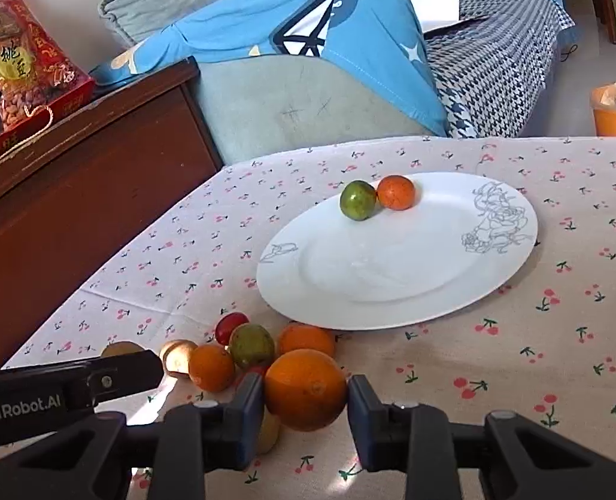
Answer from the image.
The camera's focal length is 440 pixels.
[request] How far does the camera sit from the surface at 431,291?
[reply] Approximately 10.3 inches.
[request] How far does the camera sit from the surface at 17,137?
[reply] Approximately 22.3 inches.
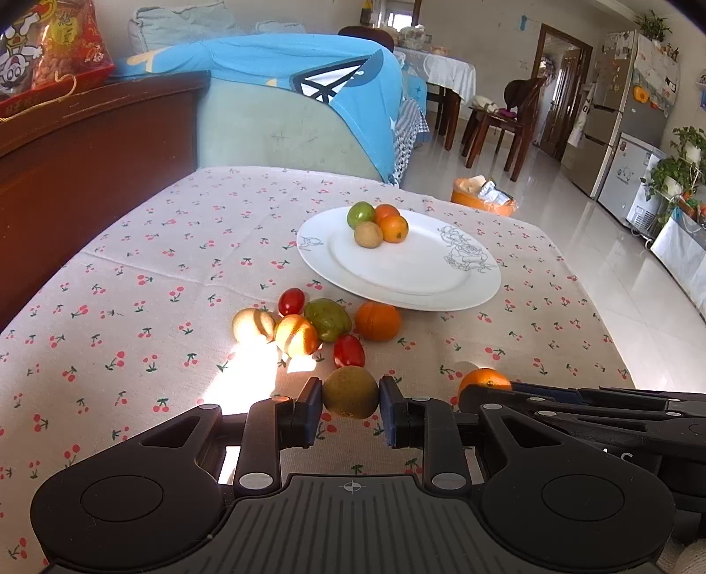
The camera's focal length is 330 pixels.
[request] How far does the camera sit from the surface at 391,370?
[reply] Approximately 8.9 inches.
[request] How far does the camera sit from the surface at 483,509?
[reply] Approximately 2.0 inches.
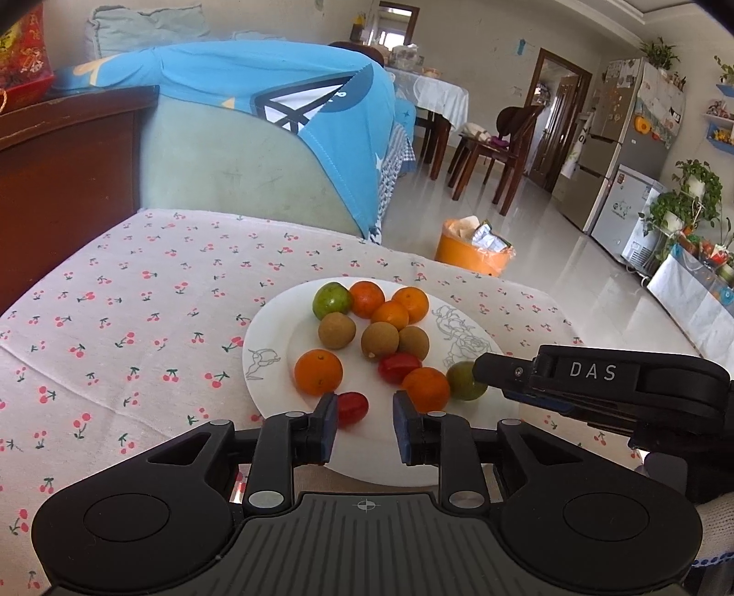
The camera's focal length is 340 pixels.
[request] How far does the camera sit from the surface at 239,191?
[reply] Approximately 15.0 inches.
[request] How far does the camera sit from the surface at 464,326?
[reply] Approximately 12.0 inches.
